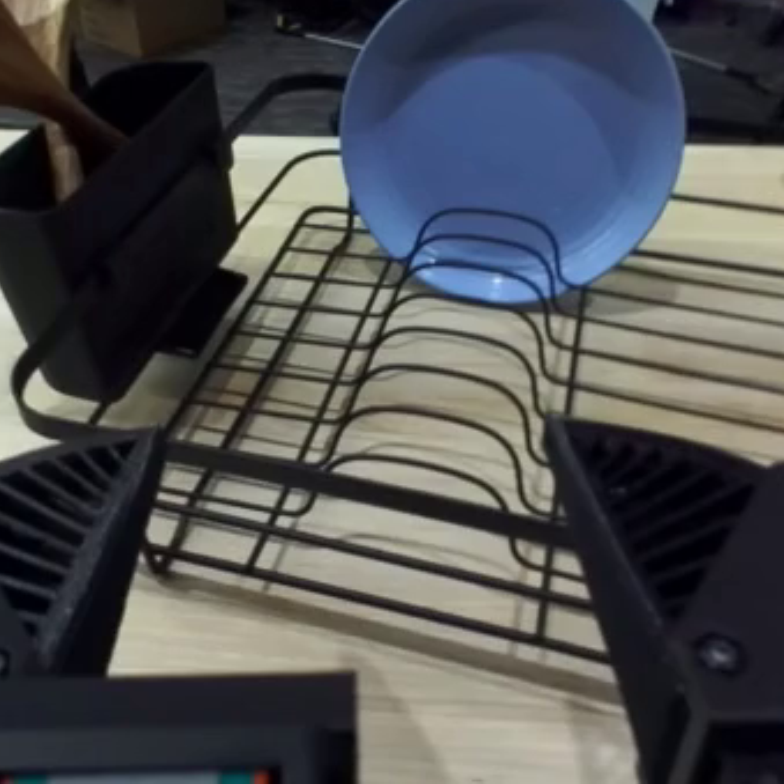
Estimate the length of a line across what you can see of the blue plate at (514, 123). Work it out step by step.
Real size: about 17.4 cm
Edge pixels: (343, 130), (683, 130)
Size in pixels = 683 - 343 = 340 px
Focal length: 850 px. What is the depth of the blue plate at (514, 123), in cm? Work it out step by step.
Depth = focal length * real size / size in pixels = 850 * 17.4 / 340 = 43.5 cm
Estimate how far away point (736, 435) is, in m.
0.401
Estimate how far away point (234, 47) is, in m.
3.259
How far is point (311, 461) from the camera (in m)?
0.391
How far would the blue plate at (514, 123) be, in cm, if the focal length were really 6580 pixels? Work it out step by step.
Depth = focal length * real size / size in pixels = 6580 * 17.4 / 340 = 336.7 cm
